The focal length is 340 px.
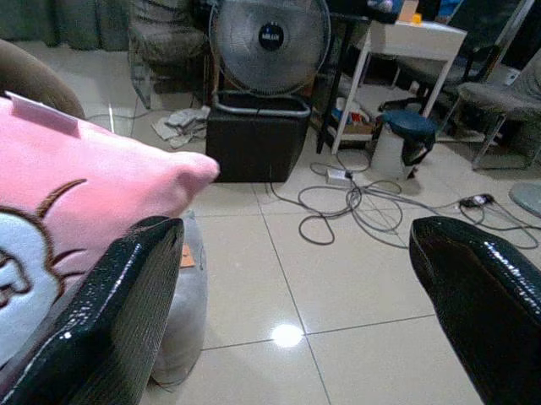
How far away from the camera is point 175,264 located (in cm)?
10.2

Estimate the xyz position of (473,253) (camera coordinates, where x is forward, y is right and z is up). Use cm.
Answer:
(7.4, 4.4, -1.2)

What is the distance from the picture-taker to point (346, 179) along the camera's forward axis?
162.9cm

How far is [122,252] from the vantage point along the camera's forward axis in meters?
0.072

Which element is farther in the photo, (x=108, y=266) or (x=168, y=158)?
(x=168, y=158)

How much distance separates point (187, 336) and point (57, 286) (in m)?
0.546

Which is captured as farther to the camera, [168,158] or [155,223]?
[168,158]

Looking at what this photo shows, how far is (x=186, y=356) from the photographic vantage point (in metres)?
0.752

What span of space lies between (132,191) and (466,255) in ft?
0.563

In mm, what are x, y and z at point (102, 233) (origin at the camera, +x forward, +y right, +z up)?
(183, -89, -18)

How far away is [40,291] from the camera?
0.185 meters

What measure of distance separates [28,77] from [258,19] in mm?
807

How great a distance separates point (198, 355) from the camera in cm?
87.8

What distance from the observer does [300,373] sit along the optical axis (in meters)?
0.895

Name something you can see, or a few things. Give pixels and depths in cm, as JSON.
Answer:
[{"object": "fan", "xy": [269, 42], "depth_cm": 126.8}]

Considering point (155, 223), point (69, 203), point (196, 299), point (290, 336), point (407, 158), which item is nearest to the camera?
point (155, 223)

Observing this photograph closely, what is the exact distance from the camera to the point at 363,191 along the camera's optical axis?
5.294 ft
